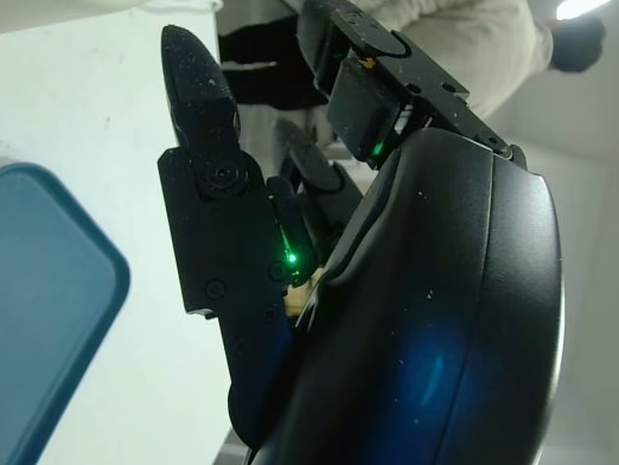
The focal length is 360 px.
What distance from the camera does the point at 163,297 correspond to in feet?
1.40

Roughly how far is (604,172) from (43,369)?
4184 millimetres

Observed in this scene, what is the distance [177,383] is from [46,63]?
1.294ft

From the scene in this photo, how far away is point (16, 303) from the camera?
9.83 inches

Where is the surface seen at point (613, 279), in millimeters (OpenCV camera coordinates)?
(2735, 419, 3225)

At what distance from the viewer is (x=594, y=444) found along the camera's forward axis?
134.66 inches

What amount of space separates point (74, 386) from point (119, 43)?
307 mm

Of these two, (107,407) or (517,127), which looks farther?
(517,127)

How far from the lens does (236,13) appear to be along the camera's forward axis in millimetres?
2581

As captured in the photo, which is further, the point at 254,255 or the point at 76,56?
the point at 76,56

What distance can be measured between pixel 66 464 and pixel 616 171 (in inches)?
162.48

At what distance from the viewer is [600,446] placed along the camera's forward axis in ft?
11.13

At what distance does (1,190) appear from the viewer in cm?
23.2

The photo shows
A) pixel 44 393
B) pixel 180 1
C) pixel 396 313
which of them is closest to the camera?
pixel 396 313

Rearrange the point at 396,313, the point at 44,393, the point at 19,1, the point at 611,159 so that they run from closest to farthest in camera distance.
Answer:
the point at 396,313
the point at 19,1
the point at 44,393
the point at 611,159

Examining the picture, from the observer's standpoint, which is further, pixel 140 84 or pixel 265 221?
pixel 140 84

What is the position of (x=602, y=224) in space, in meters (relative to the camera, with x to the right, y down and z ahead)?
(2.696, -0.072, 3.272)

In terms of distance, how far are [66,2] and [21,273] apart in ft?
0.71

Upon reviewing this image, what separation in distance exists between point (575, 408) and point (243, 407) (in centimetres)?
477.9

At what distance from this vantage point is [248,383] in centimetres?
7.1

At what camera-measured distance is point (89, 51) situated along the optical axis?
0.29 meters

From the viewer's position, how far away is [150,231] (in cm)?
39.2

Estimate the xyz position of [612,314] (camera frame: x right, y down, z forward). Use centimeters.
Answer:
(273.8, 74.3, 325.6)
